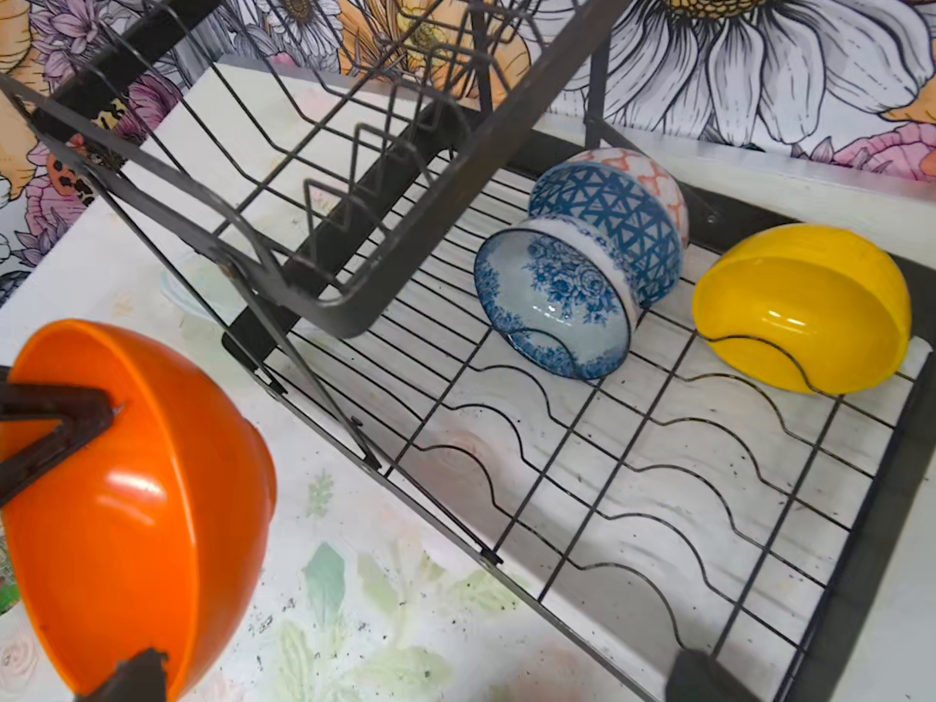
[request] Swinging the camera left or right: which one points it more away from the yellow bowl at (804, 288)?
Options: right | left
[reply] left
[request] If I add a logo on one half, which half keeps it off the part of the orange bowl at (136, 535), left or right?
Options: left | right
[reply] right
